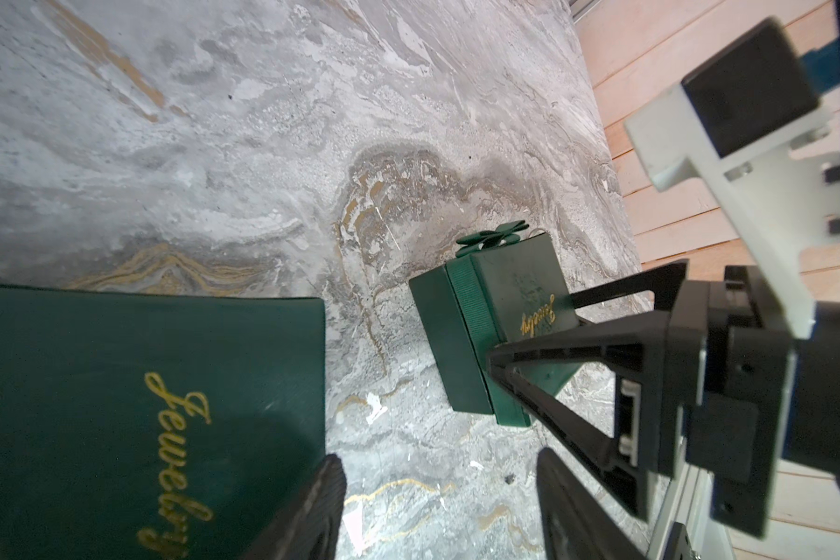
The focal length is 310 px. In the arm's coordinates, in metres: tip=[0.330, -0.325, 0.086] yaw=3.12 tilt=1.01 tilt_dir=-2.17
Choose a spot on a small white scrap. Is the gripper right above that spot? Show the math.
Small white scrap: pixel (374, 403)
Spot straight below the gripper: (341, 442)
Gap right in the image ≈ 0.017 m
Gap up in the image ≈ 0.015 m
Image right, in the arm's axes = (cos(yaw), sin(yaw)) = (cos(3.12), sin(3.12)) = (-1.000, 0.022)
Image up, in the arm's axes = (-sin(yaw), cos(yaw)) = (-0.022, -1.000)
Move = gap right × image right + gap up × image up = 0.017 × (-1.000, 0.022) + 0.015 × (-0.022, -1.000) = (-0.017, -0.015) m
New position = tip + move = (0.330, -0.325) + (-0.017, -0.015) = (0.313, -0.340) m
Distance to move = √((-0.017)² + (-0.015)²) = 0.023 m
Lined up (within 0.02 m)? 0.023 ≥ 0.02, so no
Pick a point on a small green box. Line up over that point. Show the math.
Small green box: pixel (493, 298)
Spot straight below the gripper: (341, 442)
Gap right in the image ≈ 0.050 m
Gap up in the image ≈ 0.062 m
Image right, in the arm's axes = (cos(yaw), sin(yaw)) = (cos(3.12), sin(3.12)) = (-1.000, 0.022)
Image up, in the arm's axes = (-sin(yaw), cos(yaw)) = (-0.022, -1.000)
Move = gap right × image right + gap up × image up = 0.050 × (-1.000, 0.022) + 0.062 × (-0.022, -1.000) = (-0.051, -0.061) m
New position = tip + move = (0.330, -0.325) + (-0.051, -0.061) = (0.279, -0.386) m
Distance to move = √((-0.051)² + (-0.061)²) = 0.080 m
Lined up to begin with (within 0.02 m)? 0.080 ≥ 0.02, so no
